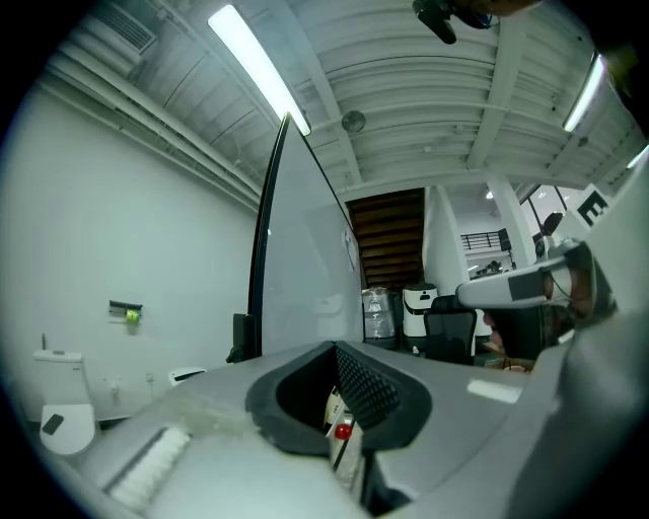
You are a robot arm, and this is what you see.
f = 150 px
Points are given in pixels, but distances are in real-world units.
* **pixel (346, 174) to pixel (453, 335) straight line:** 2.3 meters
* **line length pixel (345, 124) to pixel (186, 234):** 1.9 meters
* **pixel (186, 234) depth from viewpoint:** 1.3 meters
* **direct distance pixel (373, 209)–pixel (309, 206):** 2.3 meters
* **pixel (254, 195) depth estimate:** 1.9 meters
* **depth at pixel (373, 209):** 2.5 meters
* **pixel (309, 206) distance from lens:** 0.5 meters
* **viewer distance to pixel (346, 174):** 2.0 meters
